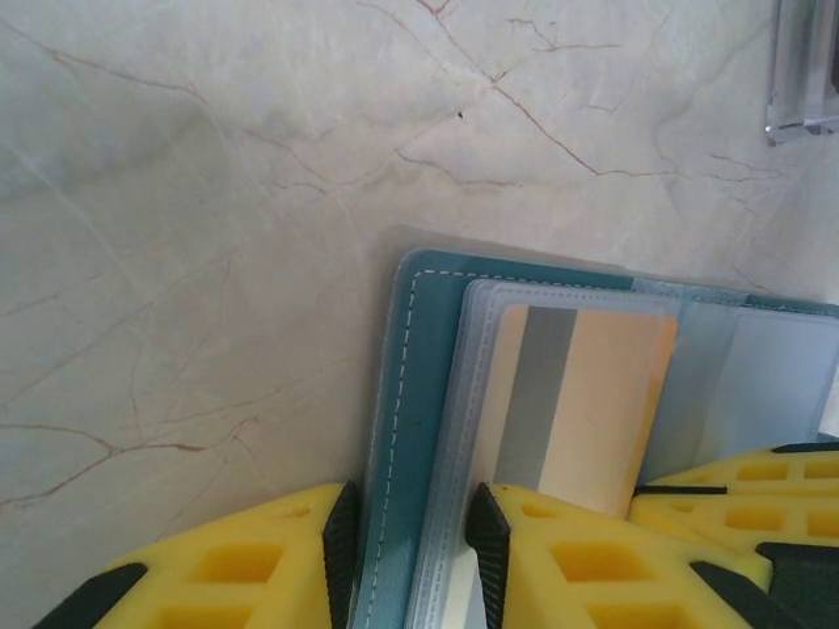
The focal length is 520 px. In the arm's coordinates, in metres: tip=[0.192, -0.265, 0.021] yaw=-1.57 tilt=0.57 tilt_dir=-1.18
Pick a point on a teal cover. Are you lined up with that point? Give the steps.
Teal cover: pixel (426, 341)
Going straight down, the gripper lands at: (416, 510)
Offset right in the picture ≈ 0.002 m
Offset up in the picture ≈ 0.031 m
Picture right, in the arm's axes = (cos(yaw), sin(yaw)) = (cos(-1.57), sin(-1.57)) = (0.001, -1.000)
Picture up, in the arm's axes = (-sin(yaw), cos(yaw)) = (1.000, 0.001)
Move = offset right × picture right + offset up × picture up = 0.002 × (0.001, -1.000) + 0.031 × (1.000, 0.001) = (0.031, -0.002) m
New position = tip + move = (0.192, -0.265) + (0.031, -0.002) = (0.223, -0.267) m
Distance to move = √(0.031² + (-0.002)²) = 0.031 m
Lined up (within 0.02 m)? 0.031 ≥ 0.02, so no
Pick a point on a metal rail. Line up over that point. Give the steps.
Metal rail: pixel (802, 66)
Going straight down, the gripper lands at: (416, 510)
Offset right in the picture ≈ 0.109 m
Offset up in the picture ≈ 0.085 m
Picture right, in the arm's axes = (cos(yaw), sin(yaw)) = (cos(-1.57), sin(-1.57)) = (0.001, -1.000)
Picture up, in the arm's axes = (-sin(yaw), cos(yaw)) = (1.000, 0.001)
Move = offset right × picture right + offset up × picture up = 0.109 × (0.001, -1.000) + 0.085 × (1.000, 0.001) = (0.085, -0.109) m
New position = tip + move = (0.192, -0.265) + (0.085, -0.109) = (0.277, -0.374) m
Distance to move = √(0.085² + (-0.109)²) = 0.138 m
Already lined up (within 0.02 m)? 0.138 ≥ 0.02, so no
